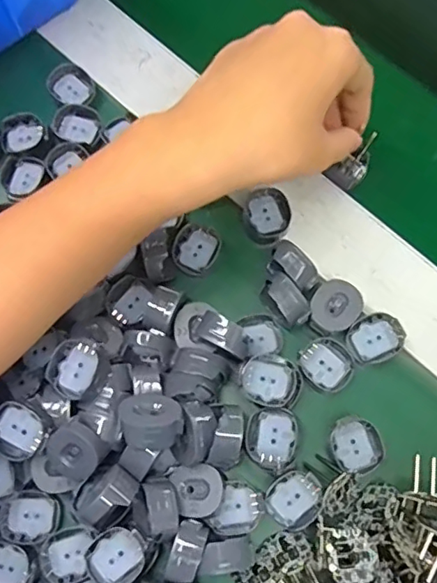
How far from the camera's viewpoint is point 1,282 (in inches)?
8.85

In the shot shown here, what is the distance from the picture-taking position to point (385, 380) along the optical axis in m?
0.286

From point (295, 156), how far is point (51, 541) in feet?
0.706

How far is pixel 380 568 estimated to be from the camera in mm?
232

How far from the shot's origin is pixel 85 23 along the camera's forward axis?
35.8cm

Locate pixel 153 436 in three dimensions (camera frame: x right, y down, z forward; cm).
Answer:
(-2.9, 6.5, 23.8)

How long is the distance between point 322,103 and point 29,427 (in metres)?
0.201

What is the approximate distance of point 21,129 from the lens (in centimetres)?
33.0

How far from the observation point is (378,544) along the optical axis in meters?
0.237

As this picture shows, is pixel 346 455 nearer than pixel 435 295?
Yes

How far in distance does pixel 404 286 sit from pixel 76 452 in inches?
7.62

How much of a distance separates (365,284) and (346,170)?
71 millimetres

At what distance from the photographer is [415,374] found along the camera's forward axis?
0.286 metres

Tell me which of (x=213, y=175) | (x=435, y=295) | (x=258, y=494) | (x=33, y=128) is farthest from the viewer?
(x=33, y=128)

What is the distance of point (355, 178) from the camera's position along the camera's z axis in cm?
32.8

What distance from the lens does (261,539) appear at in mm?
261

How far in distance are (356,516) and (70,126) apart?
269 mm

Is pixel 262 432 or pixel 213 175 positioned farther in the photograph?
pixel 262 432

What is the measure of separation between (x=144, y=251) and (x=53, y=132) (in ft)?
0.342

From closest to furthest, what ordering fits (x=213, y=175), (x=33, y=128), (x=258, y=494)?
(x=213, y=175) < (x=258, y=494) < (x=33, y=128)

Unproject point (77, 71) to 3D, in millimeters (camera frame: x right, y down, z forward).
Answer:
(-87, -135, 342)

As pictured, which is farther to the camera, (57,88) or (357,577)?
(57,88)

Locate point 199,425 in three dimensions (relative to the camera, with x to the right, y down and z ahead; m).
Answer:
(-0.009, 0.062, 0.249)
